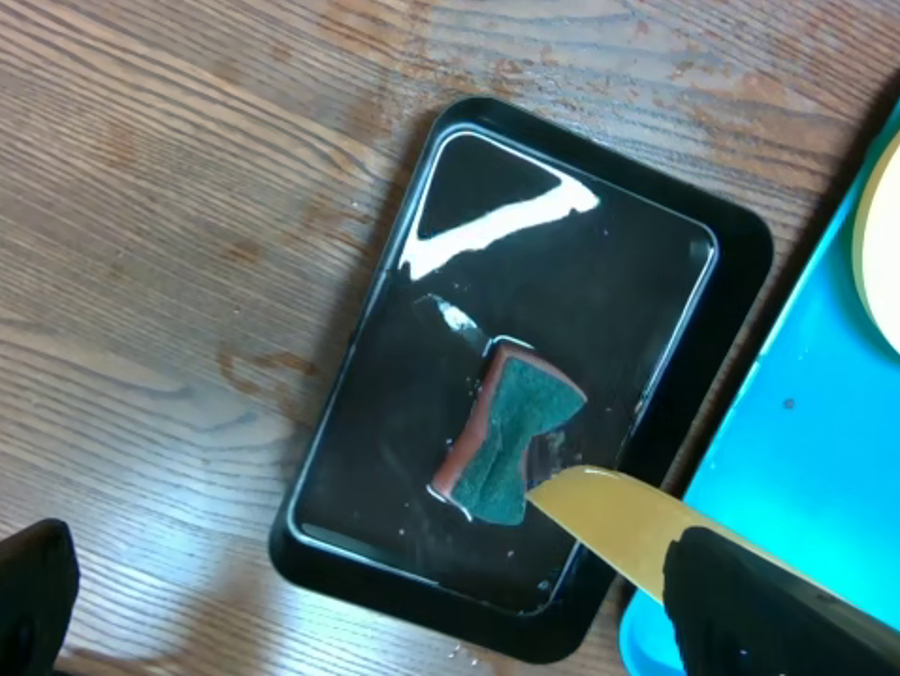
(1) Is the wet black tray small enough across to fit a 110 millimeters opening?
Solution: No.
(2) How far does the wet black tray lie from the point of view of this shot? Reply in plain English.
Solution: 360 millimeters from the camera.
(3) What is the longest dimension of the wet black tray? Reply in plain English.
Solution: Looks like 290 millimeters.
